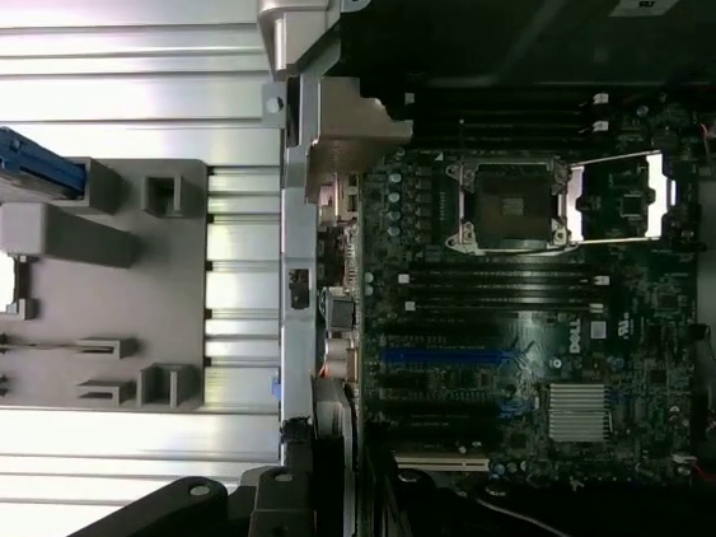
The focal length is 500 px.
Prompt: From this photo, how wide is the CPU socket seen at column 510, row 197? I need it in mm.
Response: 80 millimetres

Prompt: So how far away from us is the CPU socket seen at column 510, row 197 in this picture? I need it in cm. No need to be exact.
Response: 38 centimetres

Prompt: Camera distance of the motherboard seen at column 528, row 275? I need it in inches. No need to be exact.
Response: 15 inches

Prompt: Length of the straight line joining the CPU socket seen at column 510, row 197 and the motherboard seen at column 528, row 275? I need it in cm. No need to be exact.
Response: 6 centimetres

